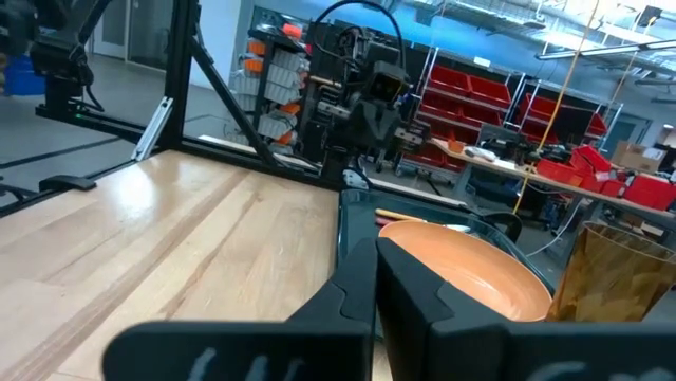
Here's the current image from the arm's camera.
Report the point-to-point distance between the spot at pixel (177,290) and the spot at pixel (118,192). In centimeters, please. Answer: 25.2
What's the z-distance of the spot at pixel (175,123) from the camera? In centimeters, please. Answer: 72.4
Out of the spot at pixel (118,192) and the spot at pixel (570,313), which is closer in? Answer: spot at pixel (570,313)
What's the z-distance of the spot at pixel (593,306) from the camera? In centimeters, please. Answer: 35.0
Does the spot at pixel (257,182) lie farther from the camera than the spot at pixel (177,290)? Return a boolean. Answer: True
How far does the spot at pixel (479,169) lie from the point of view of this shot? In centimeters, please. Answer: 320.7
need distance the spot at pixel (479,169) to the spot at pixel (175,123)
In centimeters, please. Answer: 298.6
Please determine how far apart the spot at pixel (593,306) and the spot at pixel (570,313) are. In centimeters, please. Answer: 2.6
